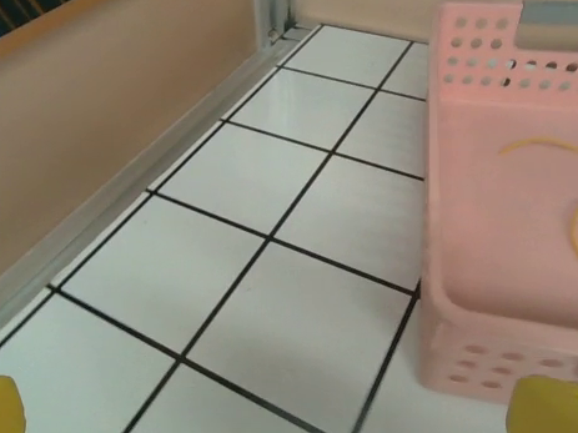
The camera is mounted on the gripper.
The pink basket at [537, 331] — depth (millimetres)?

184 millimetres

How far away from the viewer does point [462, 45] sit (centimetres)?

39.4 centimetres

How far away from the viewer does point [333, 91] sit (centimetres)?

45.2 centimetres

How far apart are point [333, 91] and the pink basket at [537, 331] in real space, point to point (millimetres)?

314 millimetres

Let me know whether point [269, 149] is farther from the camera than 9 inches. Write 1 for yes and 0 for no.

1

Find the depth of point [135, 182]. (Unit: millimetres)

372 millimetres

